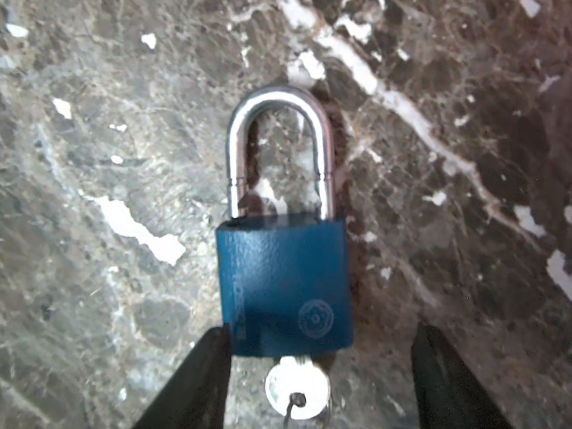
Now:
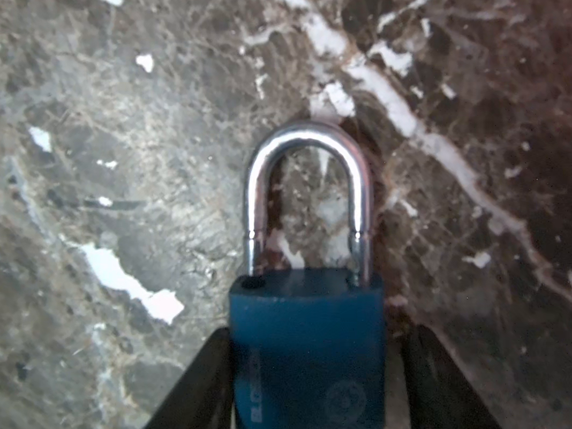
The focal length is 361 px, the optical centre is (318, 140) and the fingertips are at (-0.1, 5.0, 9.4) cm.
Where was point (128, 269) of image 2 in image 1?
[137, 217]
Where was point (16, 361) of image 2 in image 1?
[41, 303]
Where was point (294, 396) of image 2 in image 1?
[272, 316]
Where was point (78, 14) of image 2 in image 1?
[93, 2]
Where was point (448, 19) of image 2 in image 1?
out of view
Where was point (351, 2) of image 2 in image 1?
out of view
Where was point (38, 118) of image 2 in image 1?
[60, 90]
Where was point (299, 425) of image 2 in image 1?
[277, 341]
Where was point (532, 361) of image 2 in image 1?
[487, 287]
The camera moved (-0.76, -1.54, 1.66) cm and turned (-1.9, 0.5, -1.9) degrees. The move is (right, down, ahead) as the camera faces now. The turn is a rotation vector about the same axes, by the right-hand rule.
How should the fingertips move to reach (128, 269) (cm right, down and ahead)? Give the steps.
Match in image 1: (137, 217)
Lens distortion: small
With the camera's turn undone = (137, 217) rotated by (1.9, -0.5, 1.9) degrees = (132, 199)
Parallax in y = 199 - 269 = -70 px
Pixels from centre = 199 - 140 = 59 px
Depth = (focal length · move down - pixels from centre · move ahead) / parallax = (361 · (-1.54) - 59 · 1.66) / (-70) = (-555.94 - 97.94) / (-70) = -653.88 / (-70) = 9.3 cm
Right of the camera ≈ -4.9 cm
Down from the camera ≈ 3.1 cm
From the fingertips = (right, down, depth) - fingertips = (-4.9, 3.1, 9.3) - (-0.1, 5.0, 9.4) = (-4.8, -1.9, -0.1) cm
Between the fingers? maybe
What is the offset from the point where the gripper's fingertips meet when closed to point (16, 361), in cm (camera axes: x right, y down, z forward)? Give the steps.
Match in image 1: (41, 303)
Lens distortion: small
With the camera's turn undone = (41, 303) rotated by (1.9, -0.5, 1.9) degrees = (35, 281)
Parallax in y = 281 - 361 = -80 px
Pixels from centre = 281 - 140 = 141 px
Depth = (focal length · move down - pixels from centre · move ahead) / parallax = (361 · (-1.54) - 141 · 1.66) / (-80) = (-555.94 - 234.06) / (-80) = -790 / (-80) = 9.9 cm
Right of the camera ≈ -8.3 cm
Down from the camera ≈ 5.7 cm
From the fingertips = (right, down, depth) - fingertips = (-8.3, 5.7, 9.9) - (-0.1, 5.0, 9.4) = (-8.2, 0.7, 0.5) cm
Between the fingers? no
